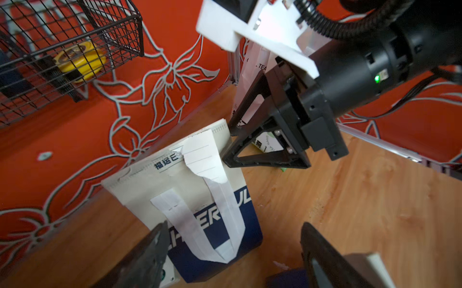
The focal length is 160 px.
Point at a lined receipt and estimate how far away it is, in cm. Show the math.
Location: (199, 150)
Edges: (194, 135), (208, 179)
Size in the image = √((208 − 194)² + (179 − 135)²) = 46 px
True size ≈ 4.0 cm
Depth = focal length × true size / size in the image = 160 × 4.0 / 46 = 13.9 cm
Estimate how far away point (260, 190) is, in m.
0.38
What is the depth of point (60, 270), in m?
0.31
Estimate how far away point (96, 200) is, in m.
0.39
